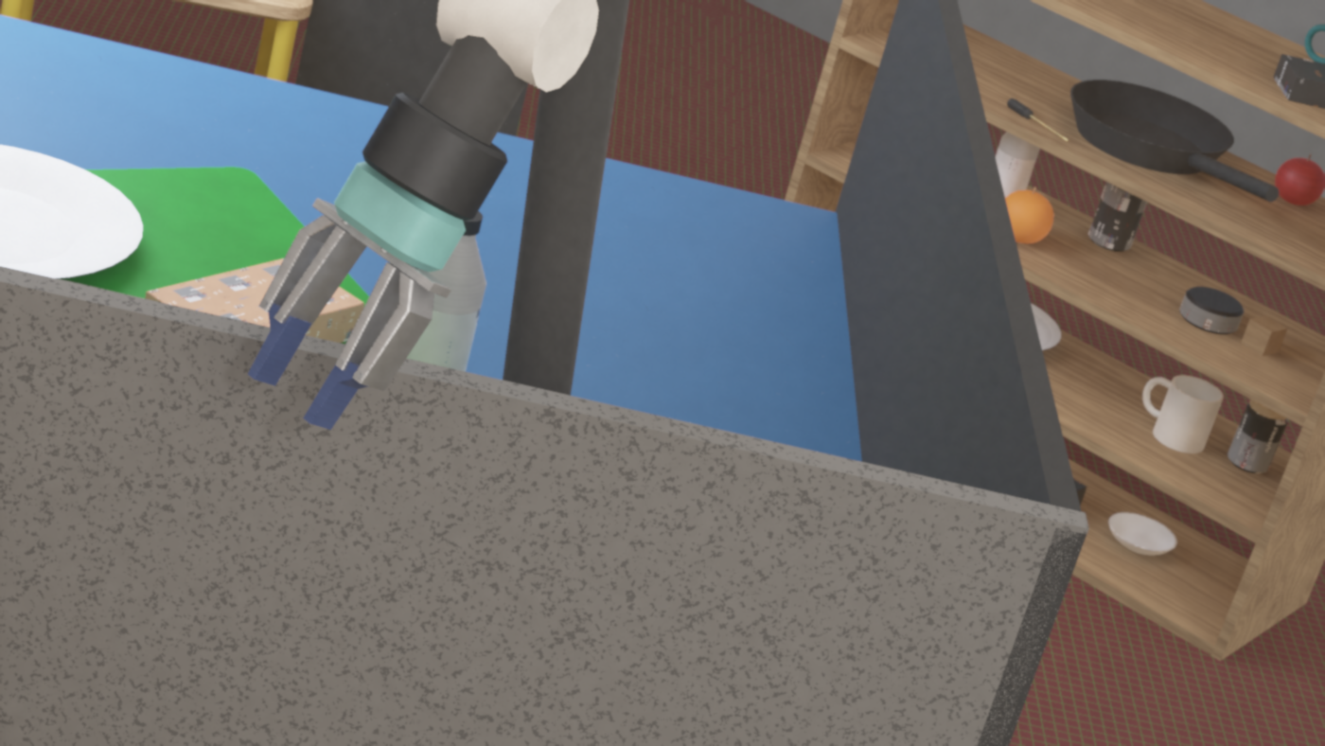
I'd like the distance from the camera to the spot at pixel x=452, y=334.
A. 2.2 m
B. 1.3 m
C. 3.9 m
A
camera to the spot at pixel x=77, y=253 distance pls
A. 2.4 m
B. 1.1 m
A
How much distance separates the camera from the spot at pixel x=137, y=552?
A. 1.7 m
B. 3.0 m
A
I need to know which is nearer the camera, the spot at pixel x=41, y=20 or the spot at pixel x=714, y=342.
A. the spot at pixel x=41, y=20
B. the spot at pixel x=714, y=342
B
